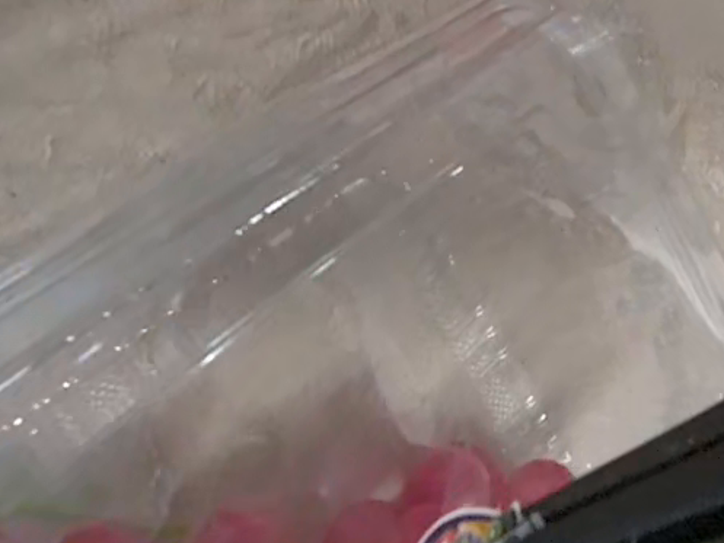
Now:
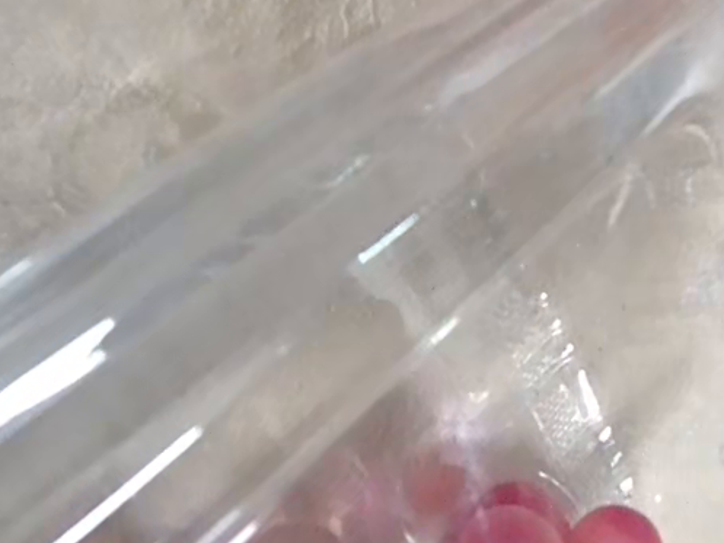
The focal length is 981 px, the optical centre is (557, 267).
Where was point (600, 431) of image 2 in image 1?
[537, 415]
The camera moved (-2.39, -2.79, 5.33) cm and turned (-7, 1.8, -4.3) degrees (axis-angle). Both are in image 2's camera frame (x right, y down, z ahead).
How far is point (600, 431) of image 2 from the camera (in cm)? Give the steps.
In image 1: (537, 415)
Lens distortion: small, but non-square pixels can throw off triangulation
Depth ≈ 20.1 cm
